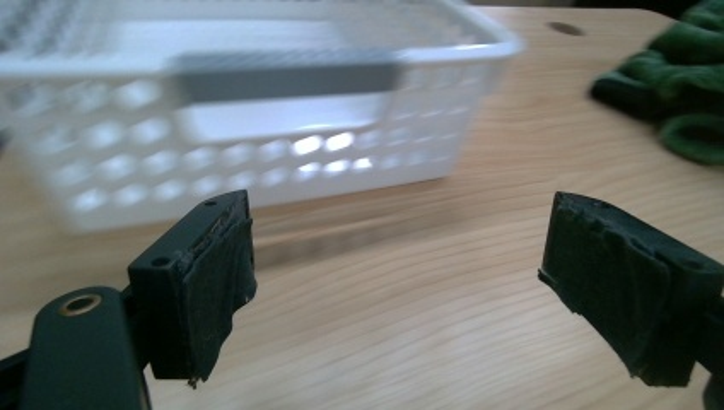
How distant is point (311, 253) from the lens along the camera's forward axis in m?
0.170

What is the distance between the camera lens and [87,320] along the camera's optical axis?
57 mm

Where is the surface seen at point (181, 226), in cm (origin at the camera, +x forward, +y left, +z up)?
(7.5, 3.7, -0.4)

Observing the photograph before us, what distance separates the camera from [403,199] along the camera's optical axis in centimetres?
20.4

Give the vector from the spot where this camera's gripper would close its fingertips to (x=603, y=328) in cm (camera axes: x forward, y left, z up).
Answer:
(-3.4, -4.2, -1.9)

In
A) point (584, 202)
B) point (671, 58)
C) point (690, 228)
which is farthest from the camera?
point (671, 58)

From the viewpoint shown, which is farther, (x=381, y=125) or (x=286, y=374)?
(x=381, y=125)

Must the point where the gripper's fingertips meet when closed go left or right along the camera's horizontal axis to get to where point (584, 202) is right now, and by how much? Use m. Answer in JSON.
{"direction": "right", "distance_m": 0.043}

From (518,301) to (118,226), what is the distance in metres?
0.182

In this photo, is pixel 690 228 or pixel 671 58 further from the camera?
pixel 671 58

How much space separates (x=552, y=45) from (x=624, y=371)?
402 millimetres

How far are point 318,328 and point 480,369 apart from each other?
0.064m

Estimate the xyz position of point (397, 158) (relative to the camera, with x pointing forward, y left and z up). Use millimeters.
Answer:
(193, -18, 25)

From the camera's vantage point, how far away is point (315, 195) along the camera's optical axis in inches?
7.58

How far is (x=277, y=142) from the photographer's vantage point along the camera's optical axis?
0.522 feet

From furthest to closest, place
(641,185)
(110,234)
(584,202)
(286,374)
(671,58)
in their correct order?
(671,58)
(641,185)
(110,234)
(286,374)
(584,202)

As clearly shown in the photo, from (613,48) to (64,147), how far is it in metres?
0.554

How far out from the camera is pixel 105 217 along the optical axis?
0.160 meters

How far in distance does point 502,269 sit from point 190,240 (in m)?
0.148

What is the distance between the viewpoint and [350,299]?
0.156 metres

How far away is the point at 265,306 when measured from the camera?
0.489ft

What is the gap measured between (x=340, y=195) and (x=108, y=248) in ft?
0.358

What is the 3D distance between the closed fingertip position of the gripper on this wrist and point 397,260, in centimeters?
6.3

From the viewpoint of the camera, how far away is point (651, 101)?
0.295 metres

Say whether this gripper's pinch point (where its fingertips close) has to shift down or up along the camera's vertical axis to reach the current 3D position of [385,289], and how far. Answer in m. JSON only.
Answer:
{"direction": "down", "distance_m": 0.029}

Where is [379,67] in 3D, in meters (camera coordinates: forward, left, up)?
(0.136, -0.006, 0.051)

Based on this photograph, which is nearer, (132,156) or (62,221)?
(132,156)
